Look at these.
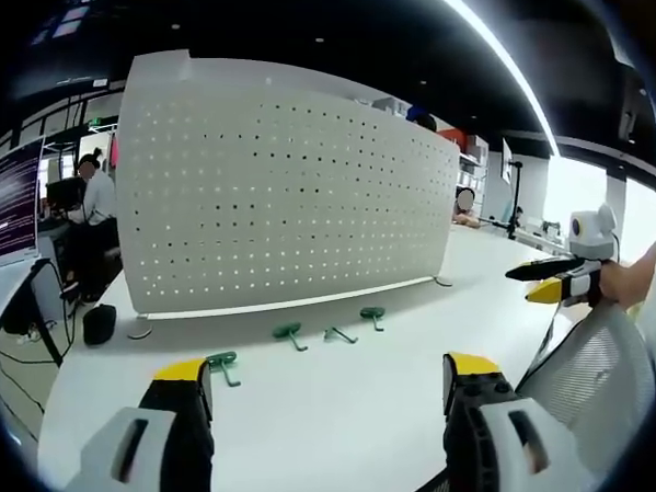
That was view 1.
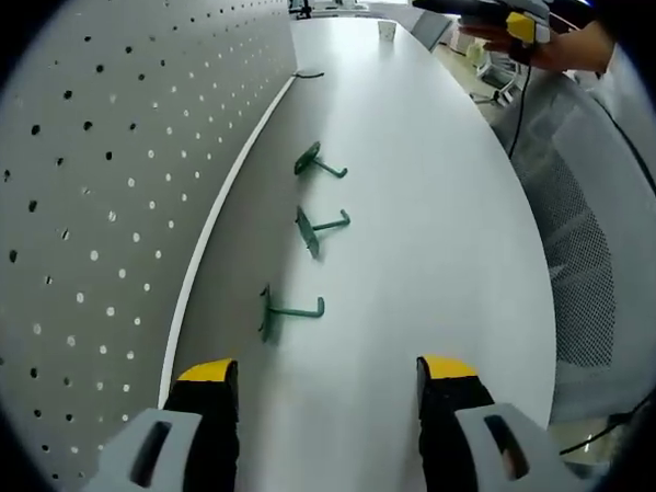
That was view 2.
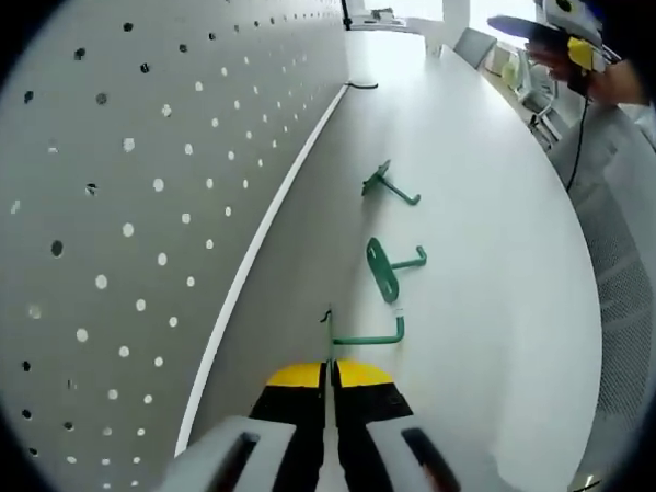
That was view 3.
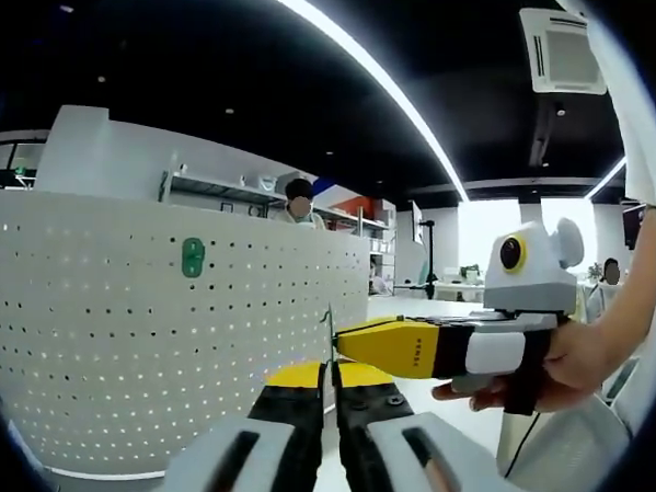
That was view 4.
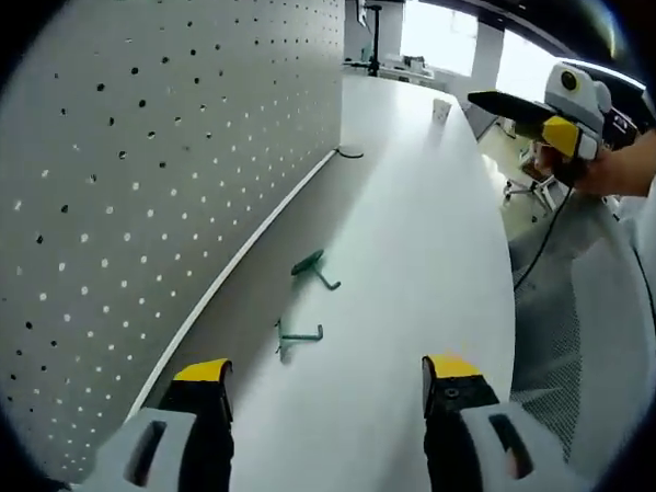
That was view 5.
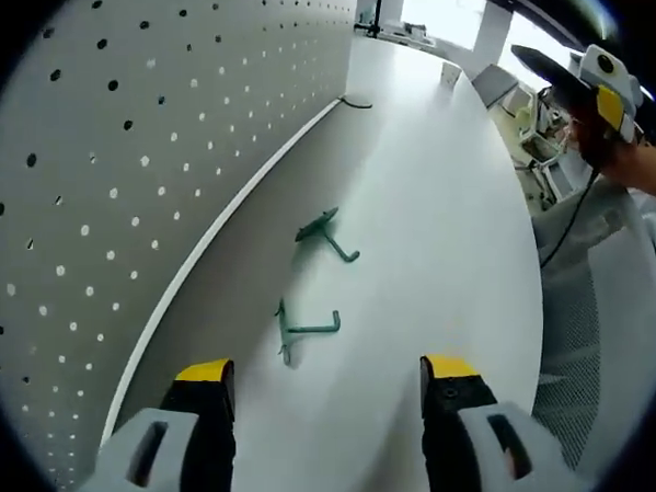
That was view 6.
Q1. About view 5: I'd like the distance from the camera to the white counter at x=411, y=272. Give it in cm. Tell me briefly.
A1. It's about 25.9 centimeters away.

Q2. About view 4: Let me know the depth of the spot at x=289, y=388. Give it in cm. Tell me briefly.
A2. The spot at x=289, y=388 sits about 7.5 centimeters away.

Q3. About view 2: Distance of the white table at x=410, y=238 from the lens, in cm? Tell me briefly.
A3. Maybe 18.7 centimeters.

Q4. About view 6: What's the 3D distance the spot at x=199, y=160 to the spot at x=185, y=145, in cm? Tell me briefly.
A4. My estimate is 1.9 centimeters.

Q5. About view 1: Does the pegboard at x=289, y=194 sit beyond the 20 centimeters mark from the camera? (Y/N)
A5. Y

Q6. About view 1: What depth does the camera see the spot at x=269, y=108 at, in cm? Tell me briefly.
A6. It's roughly 29.2 centimeters from the lens.

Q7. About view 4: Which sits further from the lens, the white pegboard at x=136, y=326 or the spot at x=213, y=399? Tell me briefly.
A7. The more distant is the spot at x=213, y=399.

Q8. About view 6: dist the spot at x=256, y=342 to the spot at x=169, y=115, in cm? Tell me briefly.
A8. I'd say 15.8 centimeters.

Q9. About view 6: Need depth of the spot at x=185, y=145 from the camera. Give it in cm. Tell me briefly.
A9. It's about 12.0 centimeters away.

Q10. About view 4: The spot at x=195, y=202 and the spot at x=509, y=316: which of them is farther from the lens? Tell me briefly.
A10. I'd go with the spot at x=195, y=202.

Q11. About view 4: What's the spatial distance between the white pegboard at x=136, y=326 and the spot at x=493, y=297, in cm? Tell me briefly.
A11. 33.5 centimeters or so.

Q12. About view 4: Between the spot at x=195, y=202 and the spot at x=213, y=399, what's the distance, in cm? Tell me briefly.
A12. They're about 264.9 centimeters apart.

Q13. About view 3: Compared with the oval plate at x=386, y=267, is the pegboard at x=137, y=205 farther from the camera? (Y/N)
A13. N

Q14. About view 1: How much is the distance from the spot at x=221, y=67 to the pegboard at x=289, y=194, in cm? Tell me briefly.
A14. It comes to 289.4 centimeters.

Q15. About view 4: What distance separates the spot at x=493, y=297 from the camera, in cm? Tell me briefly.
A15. Looks like 14.4 centimeters.

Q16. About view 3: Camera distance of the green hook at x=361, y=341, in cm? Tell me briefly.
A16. Looks like 13.5 centimeters.

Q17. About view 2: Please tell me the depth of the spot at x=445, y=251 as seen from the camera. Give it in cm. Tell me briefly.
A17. The spot at x=445, y=251 sits about 18.0 centimeters away.

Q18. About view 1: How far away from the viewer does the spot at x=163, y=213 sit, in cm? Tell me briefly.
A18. The spot at x=163, y=213 sits about 26.8 centimeters away.

